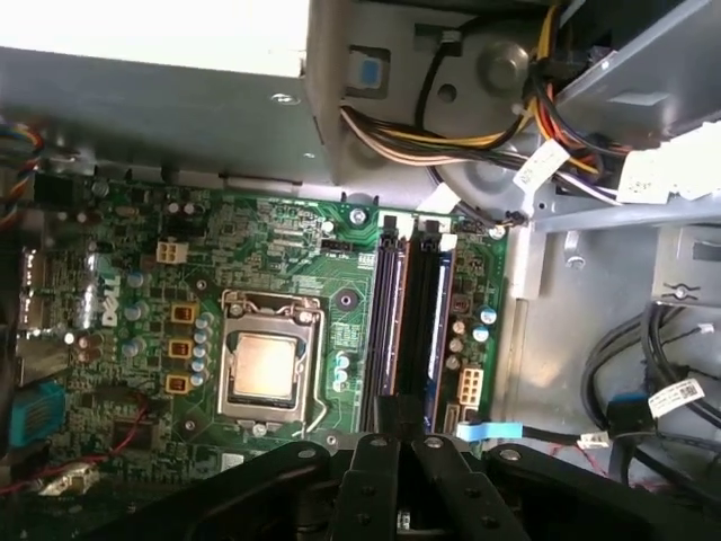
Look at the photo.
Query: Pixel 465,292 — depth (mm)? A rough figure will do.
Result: 232 mm
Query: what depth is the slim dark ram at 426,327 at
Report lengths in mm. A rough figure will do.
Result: 222 mm
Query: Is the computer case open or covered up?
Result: Open, with the insides showing
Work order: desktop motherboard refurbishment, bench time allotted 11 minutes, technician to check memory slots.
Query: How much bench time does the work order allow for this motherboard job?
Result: The work order allows 11 minutes of bench time.
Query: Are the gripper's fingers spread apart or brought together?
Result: Brought together, nearly or fully closed
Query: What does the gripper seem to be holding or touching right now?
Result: Its tips are over the lower end of the memory slots, but it isn't clear whether they are holding or touching anything.
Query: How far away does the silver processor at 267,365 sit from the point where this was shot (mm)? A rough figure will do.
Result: 228 mm
